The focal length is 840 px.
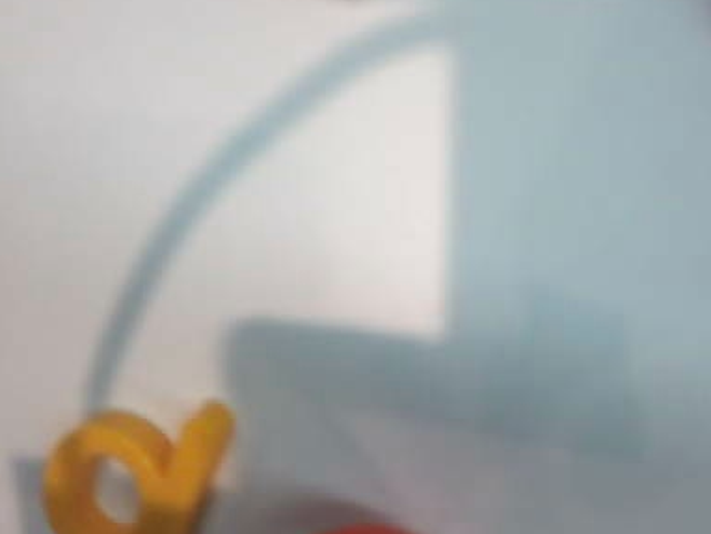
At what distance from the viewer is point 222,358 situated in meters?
0.117

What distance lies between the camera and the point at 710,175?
0.091 meters

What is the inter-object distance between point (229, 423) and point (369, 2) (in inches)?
2.33

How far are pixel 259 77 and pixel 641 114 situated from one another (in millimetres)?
45

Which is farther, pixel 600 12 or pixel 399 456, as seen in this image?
pixel 399 456

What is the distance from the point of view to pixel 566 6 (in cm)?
9.1

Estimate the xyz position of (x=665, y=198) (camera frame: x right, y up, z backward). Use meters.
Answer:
(0.035, 0.008, -0.093)

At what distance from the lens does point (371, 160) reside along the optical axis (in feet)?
0.338

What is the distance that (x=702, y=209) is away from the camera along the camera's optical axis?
92 mm

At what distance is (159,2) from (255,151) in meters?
0.021

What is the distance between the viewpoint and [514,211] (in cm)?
9.9

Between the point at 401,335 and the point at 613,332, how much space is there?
1.05 inches

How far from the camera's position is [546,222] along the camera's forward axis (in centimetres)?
9.8

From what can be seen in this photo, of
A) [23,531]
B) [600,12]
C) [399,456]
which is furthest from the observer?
[23,531]

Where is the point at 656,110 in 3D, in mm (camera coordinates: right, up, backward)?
(33, 17, -91)

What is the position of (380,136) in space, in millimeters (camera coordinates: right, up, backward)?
(3, 15, -102)

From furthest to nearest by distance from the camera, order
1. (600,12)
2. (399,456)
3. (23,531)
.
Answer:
(23,531) → (399,456) → (600,12)

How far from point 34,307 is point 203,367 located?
0.088 feet

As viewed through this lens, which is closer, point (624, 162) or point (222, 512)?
point (624, 162)

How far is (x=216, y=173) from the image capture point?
11.0 centimetres

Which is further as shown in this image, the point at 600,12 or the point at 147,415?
the point at 147,415

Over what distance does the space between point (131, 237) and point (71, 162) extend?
12 millimetres

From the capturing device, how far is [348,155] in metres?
0.104
